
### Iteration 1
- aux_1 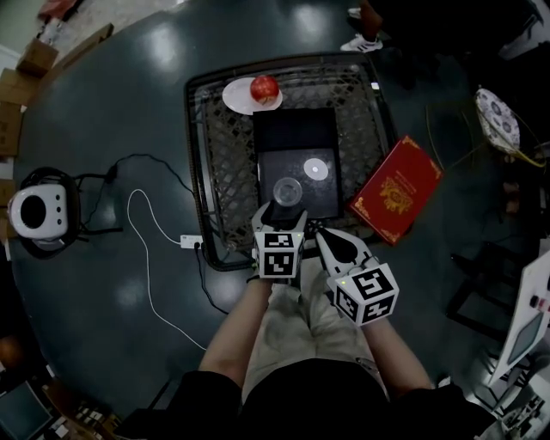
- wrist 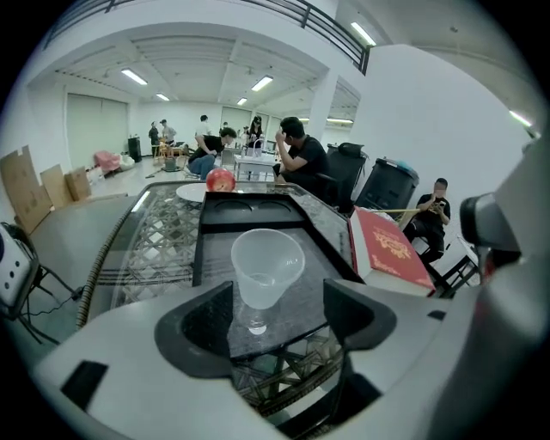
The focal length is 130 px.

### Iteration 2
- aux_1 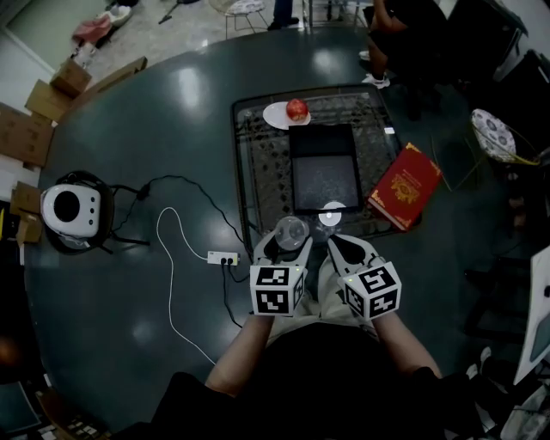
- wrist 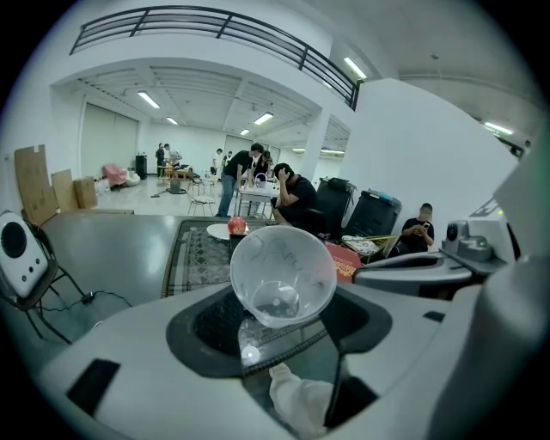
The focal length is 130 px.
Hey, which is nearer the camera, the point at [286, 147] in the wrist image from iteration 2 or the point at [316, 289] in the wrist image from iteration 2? The point at [316, 289] in the wrist image from iteration 2.
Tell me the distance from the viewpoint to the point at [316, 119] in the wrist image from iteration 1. 186.1 centimeters.
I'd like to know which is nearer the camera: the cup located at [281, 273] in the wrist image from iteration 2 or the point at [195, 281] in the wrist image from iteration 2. The cup located at [281, 273] in the wrist image from iteration 2.
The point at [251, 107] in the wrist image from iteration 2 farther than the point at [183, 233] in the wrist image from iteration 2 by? 229.4 centimeters.
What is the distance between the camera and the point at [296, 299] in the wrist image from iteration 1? 15.7 centimeters.
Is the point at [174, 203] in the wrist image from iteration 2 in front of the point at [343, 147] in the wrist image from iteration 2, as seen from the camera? Yes.
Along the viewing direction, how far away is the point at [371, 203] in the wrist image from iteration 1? 143.4 centimeters.
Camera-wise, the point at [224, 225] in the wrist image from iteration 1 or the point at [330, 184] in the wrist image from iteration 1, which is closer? The point at [224, 225] in the wrist image from iteration 1.
